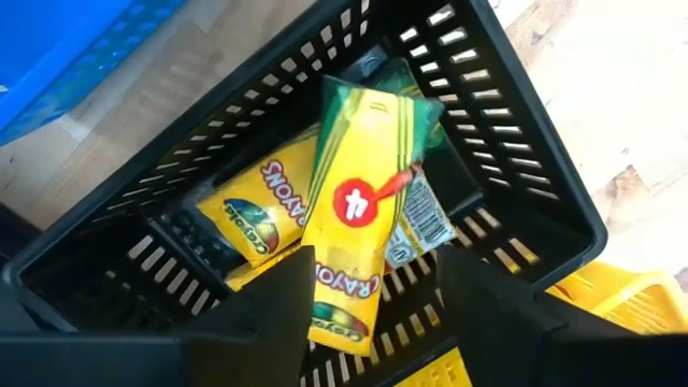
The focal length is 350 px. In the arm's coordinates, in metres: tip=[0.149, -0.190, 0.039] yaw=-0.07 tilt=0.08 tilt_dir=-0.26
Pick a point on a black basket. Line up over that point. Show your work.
Black basket: at (105, 274)
Where the gripper would land: (378, 255)
Gap right in the image ~ -0.095 m
Gap up in the image ~ -0.013 m
Image right, in the arm's axes = (cos(yaw), sin(yaw)) = (cos(-0.07), sin(-0.07)) = (0.998, -0.070)
Image up, in the arm's axes = (-sin(yaw), cos(yaw)) = (0.070, 0.998)
Move = gap right * image right + gap up * image up = -0.095 * (0.998, -0.070) + (-0.013) * (0.070, 0.998) = (-0.096, -0.006) m
Goal = tip + move = (0.149, -0.190) + (-0.096, -0.006) = (0.053, -0.196) m
Length of the move = sqrt((-0.096)**2 + (-0.006)**2) = 0.096 m
Lined up already (within 0.02 m)? 0.096 >= 0.02, so no
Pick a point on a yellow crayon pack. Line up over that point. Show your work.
Yellow crayon pack: at (378, 123)
Where the gripper would land: (378, 255)
Gap right in the image ~ -0.001 m
Gap up in the image ~ 0.042 m
Image right, in the arm's axes = (cos(yaw), sin(yaw)) = (cos(-0.07), sin(-0.07)) = (0.998, -0.070)
Image up, in the arm's axes = (-sin(yaw), cos(yaw)) = (0.070, 0.998)
Move = gap right * image right + gap up * image up = -0.001 * (0.998, -0.070) + 0.042 * (0.070, 0.998) = (0.002, 0.042) m
Goal = tip + move = (0.149, -0.190) + (0.002, 0.042) = (0.151, -0.148) m
Length of the move = sqrt(0.002**2 + 0.042**2) = 0.042 m
Lined up already (within 0.02 m)? 0.042 >= 0.02, so no
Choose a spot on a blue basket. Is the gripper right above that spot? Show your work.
Blue basket: at (68, 38)
Where the gripper would land: (378, 255)
Gap right in the image ~ -0.074 m
Gap up in the image ~ 0.063 m
Image right, in the arm's axes = (cos(yaw), sin(yaw)) = (cos(-0.07), sin(-0.07)) = (0.998, -0.070)
Image up, in the arm's axes = (-sin(yaw), cos(yaw)) = (0.070, 0.998)
Move = gap right * image right + gap up * image up = -0.074 * (0.998, -0.070) + 0.063 * (0.070, 0.998) = (-0.069, 0.068) m
Goal = tip + move = (0.149, -0.190) + (-0.069, 0.068) = (0.080, -0.122) m
Length of the move = sqrt((-0.069)**2 + 0.068**2) = 0.097 m
Lined up (within 0.02 m)? 0.097 >= 0.02, so no
